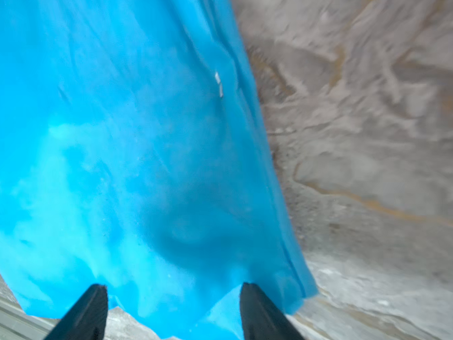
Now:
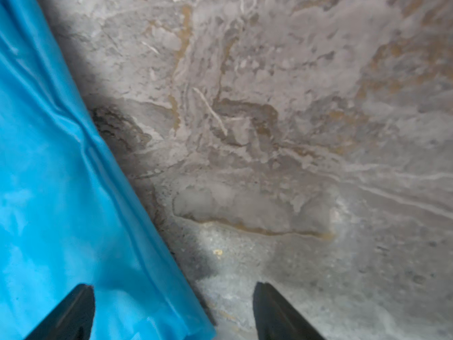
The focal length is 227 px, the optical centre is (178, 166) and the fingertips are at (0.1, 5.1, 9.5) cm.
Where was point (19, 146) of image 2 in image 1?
[151, 72]
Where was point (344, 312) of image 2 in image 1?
out of view
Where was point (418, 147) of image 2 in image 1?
out of view
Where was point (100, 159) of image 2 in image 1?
[247, 103]
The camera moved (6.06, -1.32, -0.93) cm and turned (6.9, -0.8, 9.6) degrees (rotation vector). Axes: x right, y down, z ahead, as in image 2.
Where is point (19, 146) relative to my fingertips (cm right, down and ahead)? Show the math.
Match in image 1: (151, 72)
Lens distortion: small
Without the rotation = (151, 72) rotated by (-6.9, 0.8, -9.6) degrees = (143, 108)
Shift in x = 143 - 19 = 124 px
Pixels from centre = 143 - 178 = -35 px
Depth = (focal length * move right - pixels from centre * move ahead) / shift = (227 * 6.06 - (-35) * (-0.93)) / 124 = (1375.62 - 32.55) / 124 = 1343.07 / 124 = 10.8 cm
Right of the camera = (x - centre x) * depth / focal length = (19 - 178) * 10.8 / 227 = -7.6 cm
Down from the camera = (y - centre y) * depth / focal length = (146 - 166) * 10.8 / 227 = -1.0 cm
Offset = (right, down, depth) - fingertips = (-7.6, -1.0, 10.8) - (0.1, 5.1, 9.5) = (-7.7, -6.1, 1.3) cm
Would closing now pinch that exact spot? no
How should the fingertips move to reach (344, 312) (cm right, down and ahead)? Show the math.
Match in image 1: out of view, so can't triangulate
Depth ≈ 10.0 cm
Right of the camera ≈ 7.3 cm
Down from the camera ≈ 6.0 cm
Offset = (right, down, depth) - fingertips = (7.3, 6.0, 10.0) - (0.1, 5.1, 9.5) = (7.2, 0.9, 0.5) cm
Would closing now pinch that exact spot? no
